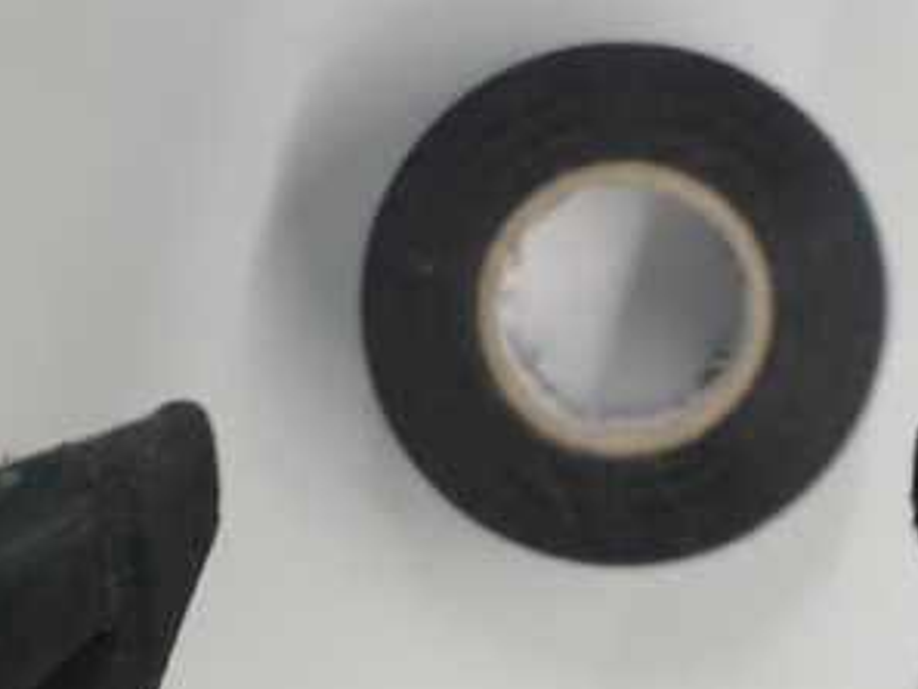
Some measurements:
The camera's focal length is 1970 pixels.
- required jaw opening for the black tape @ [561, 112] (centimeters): 6.4
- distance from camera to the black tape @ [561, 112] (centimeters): 23.9
